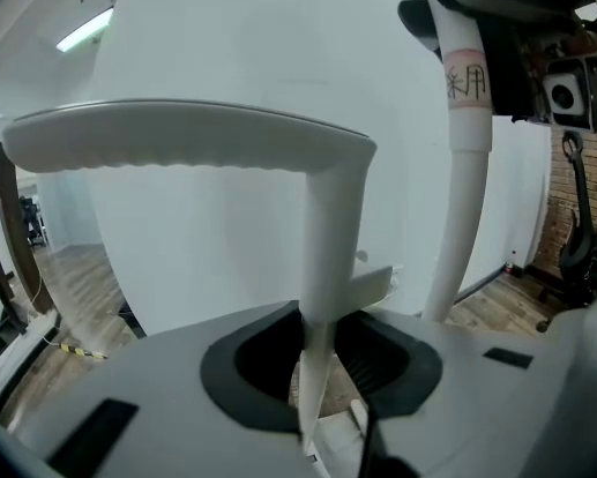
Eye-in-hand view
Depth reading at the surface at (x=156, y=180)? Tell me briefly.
Roughly 39.4 cm from the viewpoint.
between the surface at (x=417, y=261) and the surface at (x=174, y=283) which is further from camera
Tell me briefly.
Farther: the surface at (x=417, y=261)
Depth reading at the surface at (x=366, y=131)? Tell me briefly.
Maybe 42.2 cm.
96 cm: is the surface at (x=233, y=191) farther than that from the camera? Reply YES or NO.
NO.
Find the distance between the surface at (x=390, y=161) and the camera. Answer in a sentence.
The surface at (x=390, y=161) sits about 46.4 cm away.
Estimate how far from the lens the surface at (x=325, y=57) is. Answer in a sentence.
It's roughly 32.5 cm from the lens.
